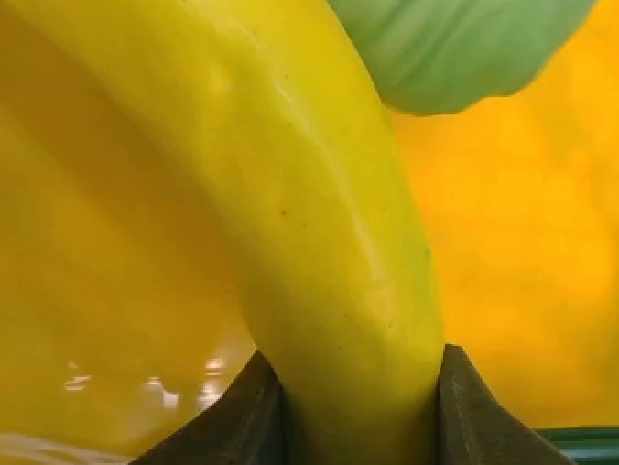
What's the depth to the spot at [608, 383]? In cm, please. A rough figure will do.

30 centimeters

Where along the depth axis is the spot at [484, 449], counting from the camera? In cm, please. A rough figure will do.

8 centimeters

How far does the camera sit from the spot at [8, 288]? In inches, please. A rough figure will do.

7 inches

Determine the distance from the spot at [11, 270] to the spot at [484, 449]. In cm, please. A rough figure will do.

14 centimeters

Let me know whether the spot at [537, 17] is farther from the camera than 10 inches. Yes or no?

no

